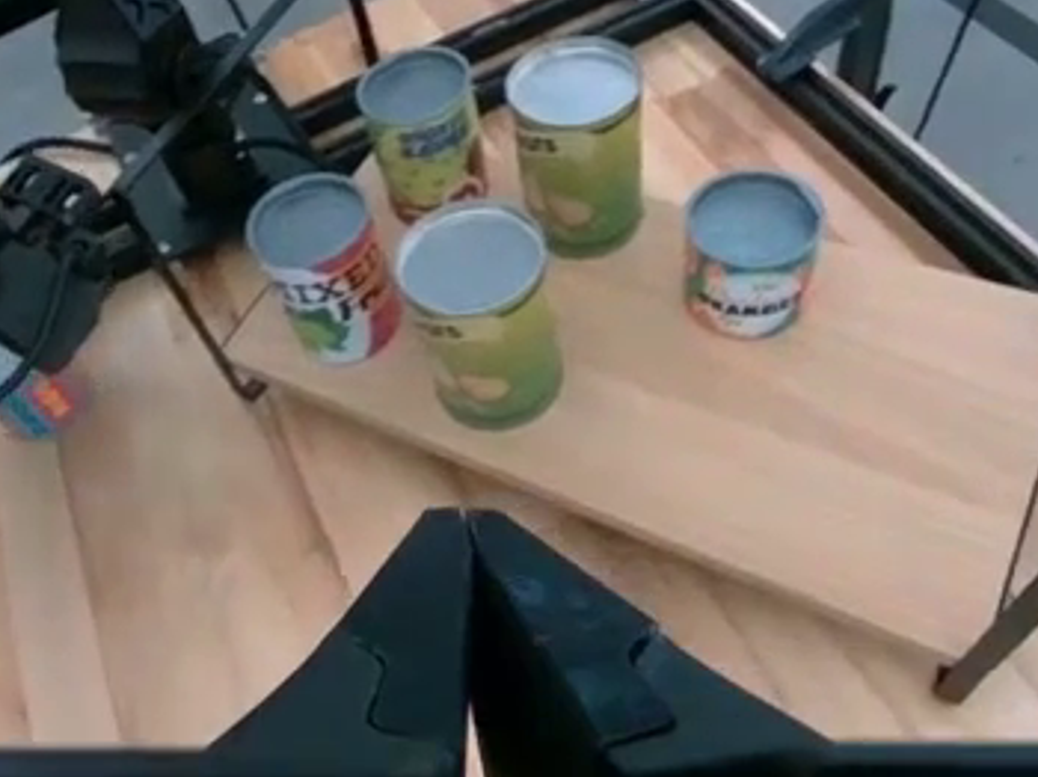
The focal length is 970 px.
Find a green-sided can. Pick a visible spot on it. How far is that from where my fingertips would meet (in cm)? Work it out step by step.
Where the fingertips would meet: at (474, 545), depth ≈ 10.9 cm
Green-sided can: at (419, 108), depth ≈ 52.6 cm
Forward = object depth - fingertip depth = 52.6 - 10.9 = 41.7 cm
Right of the fingertips ≈ 1.1 cm
Down from the fingertips ≈ -16.7 cm
Straight-line distance = √(forward² + right² + down²) = √(41.7² + 1.1² + (-16.7)²) = 44.9 cm
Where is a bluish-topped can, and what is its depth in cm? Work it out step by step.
Pixel: (754, 212)
Opposite edges: (754, 173), (754, 336)
Apparent size = 336 - 173 = 163 px
Real size ≈ 8.1 cm
Depth = focal length × real size / apparent size = 970 × 8.1 / 163 = 48.2 cm
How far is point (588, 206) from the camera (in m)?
0.514
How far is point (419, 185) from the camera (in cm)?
55.5
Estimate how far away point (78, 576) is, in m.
0.556
